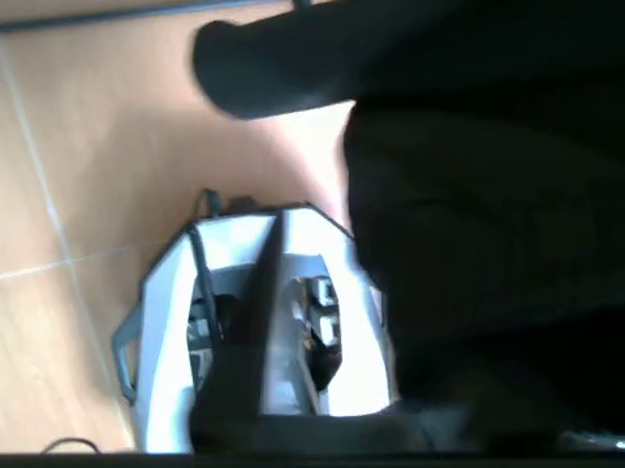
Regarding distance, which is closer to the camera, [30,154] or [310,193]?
[30,154]

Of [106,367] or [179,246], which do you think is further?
[106,367]

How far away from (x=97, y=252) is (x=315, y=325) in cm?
54.9

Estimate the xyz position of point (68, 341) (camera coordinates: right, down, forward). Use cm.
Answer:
(-59.1, 26.0, 103.1)

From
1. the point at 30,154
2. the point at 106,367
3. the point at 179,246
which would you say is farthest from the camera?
the point at 106,367

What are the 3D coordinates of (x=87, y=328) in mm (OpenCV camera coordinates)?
(-549, 231, 1042)

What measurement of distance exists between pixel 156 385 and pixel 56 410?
15.40 inches

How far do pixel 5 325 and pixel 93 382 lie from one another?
0.792 ft

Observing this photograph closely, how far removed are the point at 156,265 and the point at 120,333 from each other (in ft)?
0.508

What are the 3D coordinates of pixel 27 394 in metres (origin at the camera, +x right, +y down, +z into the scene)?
(-0.683, 0.386, 1.020)

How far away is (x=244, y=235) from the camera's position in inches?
33.15

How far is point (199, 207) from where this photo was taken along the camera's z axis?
1074 millimetres

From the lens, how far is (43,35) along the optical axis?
2.981 ft

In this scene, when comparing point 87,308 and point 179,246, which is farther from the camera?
point 87,308

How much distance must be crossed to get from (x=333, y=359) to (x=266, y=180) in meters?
0.478

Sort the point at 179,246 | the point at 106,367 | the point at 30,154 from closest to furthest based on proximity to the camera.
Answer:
the point at 179,246 → the point at 30,154 → the point at 106,367

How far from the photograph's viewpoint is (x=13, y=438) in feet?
3.351

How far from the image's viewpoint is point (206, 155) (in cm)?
105.5

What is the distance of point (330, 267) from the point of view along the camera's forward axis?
936 mm

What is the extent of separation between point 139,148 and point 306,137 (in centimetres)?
41.0

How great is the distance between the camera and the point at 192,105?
102.3 centimetres

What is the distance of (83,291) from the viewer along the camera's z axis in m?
1.024

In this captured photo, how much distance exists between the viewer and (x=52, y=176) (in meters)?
0.960
